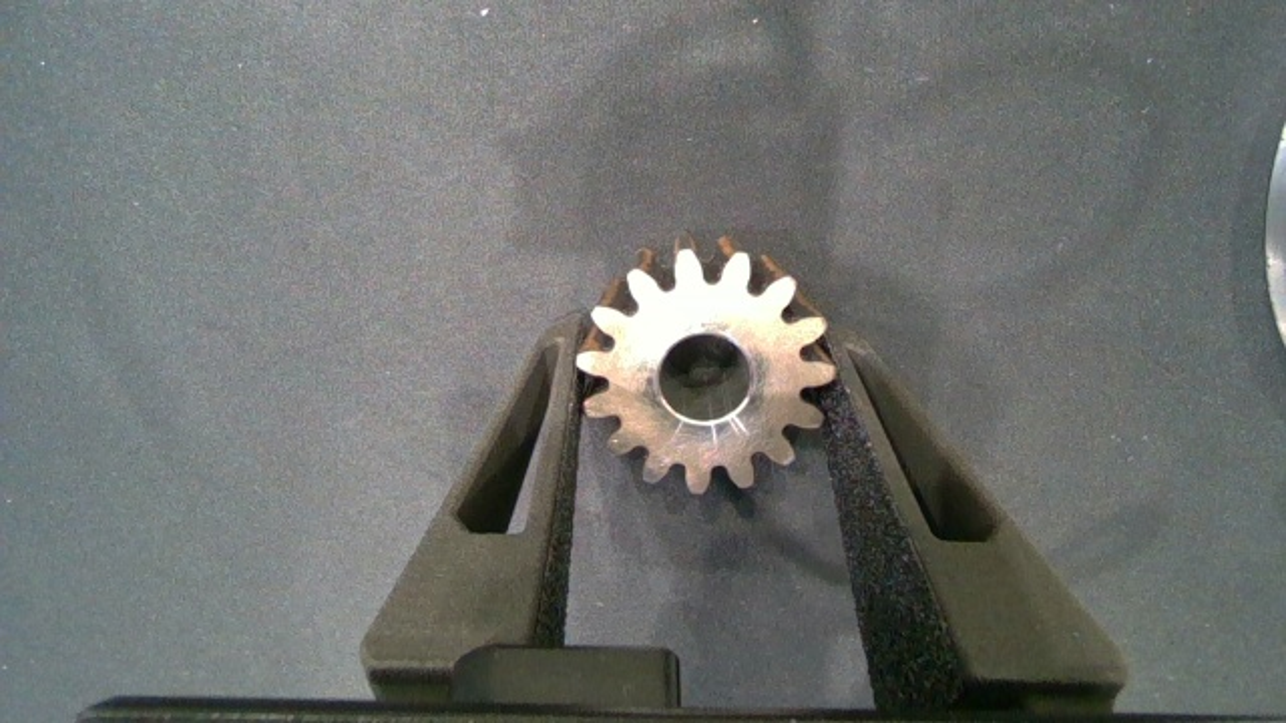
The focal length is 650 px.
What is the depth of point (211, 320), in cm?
13.6
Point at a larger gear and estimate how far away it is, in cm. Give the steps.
Position in the image: (708, 372)
Opposite edges: (629, 451), (792, 279)
Size in pixels = sqrt((792 - 629)^2 + (451 - 279)^2) = 237 px
Physical size ≈ 4.1 cm
Depth = focal length * physical size / size in pixels = 650 * 4.1 / 237 = 11.2 cm
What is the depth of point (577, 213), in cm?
12.7
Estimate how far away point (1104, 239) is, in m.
0.126
